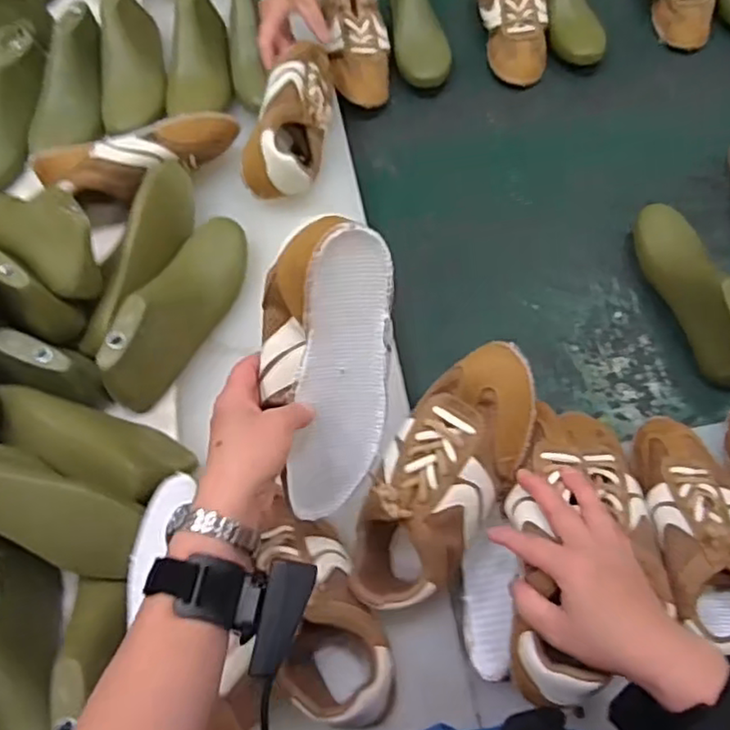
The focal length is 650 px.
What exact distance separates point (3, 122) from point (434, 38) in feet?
1.860

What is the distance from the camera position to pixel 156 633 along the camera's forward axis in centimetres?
35.3

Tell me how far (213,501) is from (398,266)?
42.7cm

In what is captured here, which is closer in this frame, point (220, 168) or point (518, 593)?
point (518, 593)

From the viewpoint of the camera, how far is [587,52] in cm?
90.3

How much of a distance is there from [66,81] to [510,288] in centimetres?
60.8

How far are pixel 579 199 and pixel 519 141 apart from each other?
116 mm

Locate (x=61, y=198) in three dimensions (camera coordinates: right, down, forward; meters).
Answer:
(-0.298, -0.162, 0.668)

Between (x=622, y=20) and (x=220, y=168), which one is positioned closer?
(x=220, y=168)

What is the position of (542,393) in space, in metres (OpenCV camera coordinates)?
(0.197, 0.033, 0.707)

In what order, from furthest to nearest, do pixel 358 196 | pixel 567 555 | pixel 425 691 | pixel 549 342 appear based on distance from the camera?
pixel 358 196
pixel 549 342
pixel 425 691
pixel 567 555

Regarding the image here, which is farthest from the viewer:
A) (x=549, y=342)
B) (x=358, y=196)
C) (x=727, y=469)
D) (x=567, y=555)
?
(x=358, y=196)

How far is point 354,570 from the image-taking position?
52.0 cm

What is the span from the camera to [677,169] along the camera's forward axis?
0.831m

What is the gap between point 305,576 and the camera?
0.409m

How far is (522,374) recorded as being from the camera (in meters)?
0.465

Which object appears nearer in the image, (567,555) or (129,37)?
(567,555)

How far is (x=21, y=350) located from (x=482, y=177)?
0.566 metres

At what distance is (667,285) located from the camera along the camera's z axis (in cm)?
70.3

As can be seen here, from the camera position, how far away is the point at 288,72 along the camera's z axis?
77.7 centimetres

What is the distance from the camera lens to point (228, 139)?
31.45 inches

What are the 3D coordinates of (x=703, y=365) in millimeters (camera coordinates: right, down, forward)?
(362, 1, 680)

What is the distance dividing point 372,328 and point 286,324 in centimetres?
6.0
